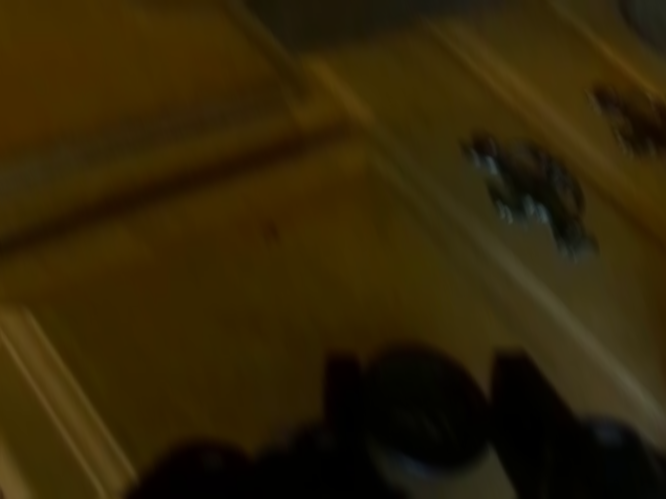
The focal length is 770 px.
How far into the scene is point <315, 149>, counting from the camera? Close to 255 millimetres.
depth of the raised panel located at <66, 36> Close to 228 millimetres.
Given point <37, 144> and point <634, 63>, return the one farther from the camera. Point <634, 63> is farther.
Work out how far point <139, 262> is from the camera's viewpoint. Roughly 209 millimetres from the viewpoint.
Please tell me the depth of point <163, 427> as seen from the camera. That's 182 millimetres.
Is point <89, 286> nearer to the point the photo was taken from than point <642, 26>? Yes.
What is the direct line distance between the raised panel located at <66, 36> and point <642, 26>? Roughly 617 millimetres.
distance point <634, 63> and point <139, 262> Estimated: 549 millimetres.
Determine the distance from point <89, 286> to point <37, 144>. The distance is about 40 millimetres.
